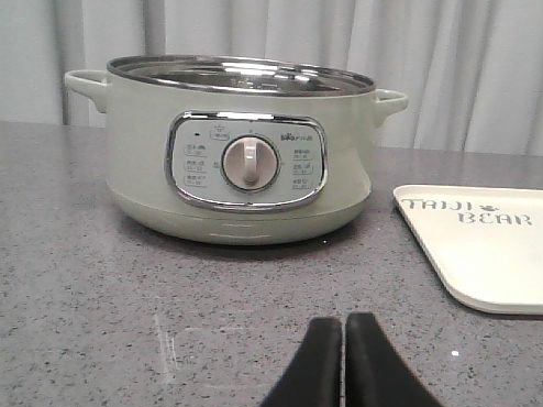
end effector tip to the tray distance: 0.40 m
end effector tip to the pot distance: 0.29 m
